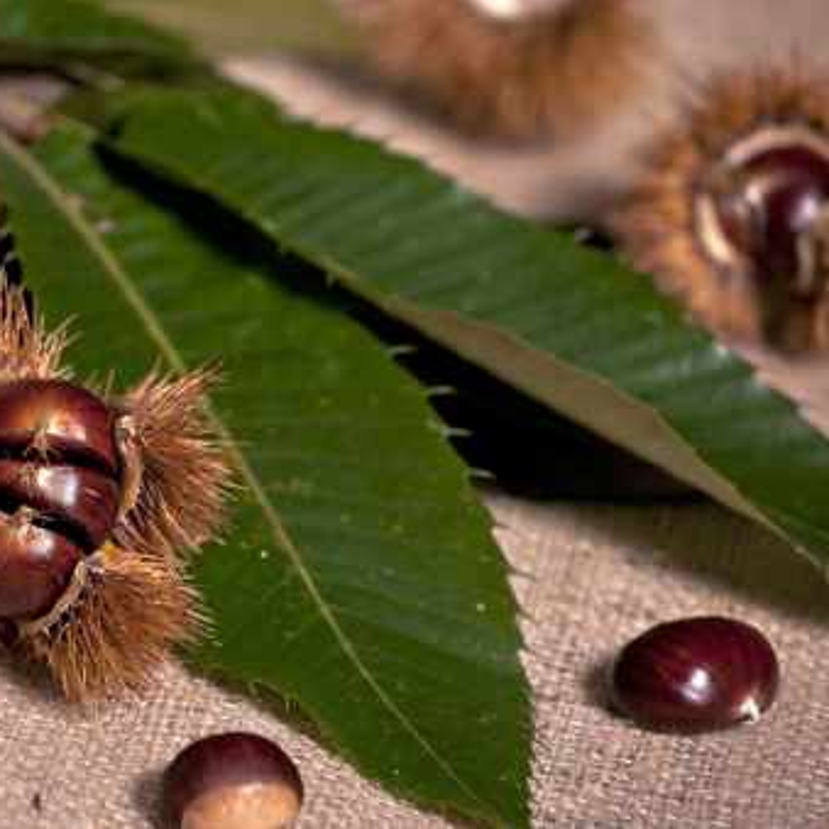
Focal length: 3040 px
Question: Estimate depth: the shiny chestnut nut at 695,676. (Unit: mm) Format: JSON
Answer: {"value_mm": 532}

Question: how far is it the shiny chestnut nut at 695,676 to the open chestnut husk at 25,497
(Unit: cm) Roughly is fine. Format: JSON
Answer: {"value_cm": 13}

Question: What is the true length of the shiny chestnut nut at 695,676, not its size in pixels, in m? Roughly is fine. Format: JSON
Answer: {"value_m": 0.03}

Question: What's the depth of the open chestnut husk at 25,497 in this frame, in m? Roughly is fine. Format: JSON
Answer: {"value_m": 0.49}

